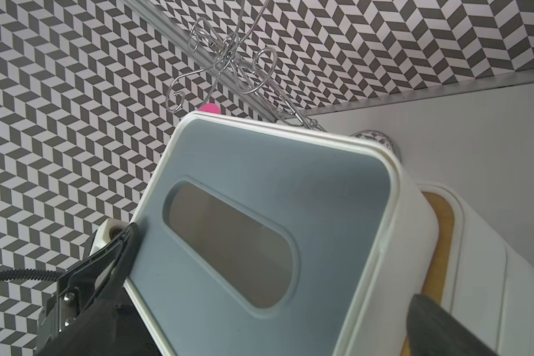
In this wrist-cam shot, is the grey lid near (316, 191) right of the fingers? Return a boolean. true
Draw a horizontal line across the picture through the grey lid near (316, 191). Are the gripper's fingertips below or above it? below
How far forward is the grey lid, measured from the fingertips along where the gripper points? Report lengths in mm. around 51 mm
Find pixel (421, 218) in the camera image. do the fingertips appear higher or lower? lower
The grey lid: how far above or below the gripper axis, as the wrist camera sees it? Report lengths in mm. up by 8 mm
